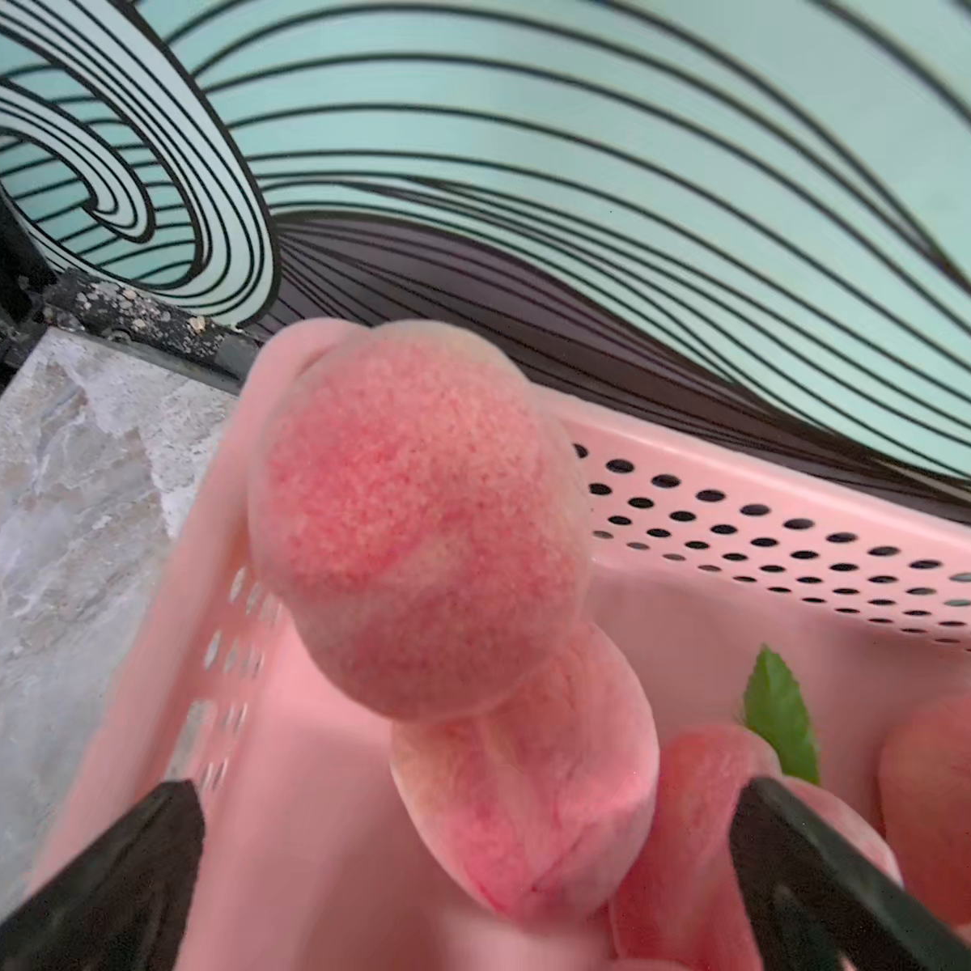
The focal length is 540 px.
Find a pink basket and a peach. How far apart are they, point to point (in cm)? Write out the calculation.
Pink basket: at (905, 608), depth ≈ 20.0 cm
Peach: at (523, 783), depth ≈ 12.9 cm
Difference in the image plane ≈ 15.1 cm
Depth difference = 20.0 − 12.9 = 7.1 cm
Straight-line distance = √(difference in the image plane² + depth difference²) = √(15.1² + 7.1²) = 16.7 cm
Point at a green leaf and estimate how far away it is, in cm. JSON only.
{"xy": [771, 699], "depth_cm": 17.4}
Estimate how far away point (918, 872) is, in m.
0.184
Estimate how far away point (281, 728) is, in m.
0.184
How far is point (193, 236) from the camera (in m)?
0.210
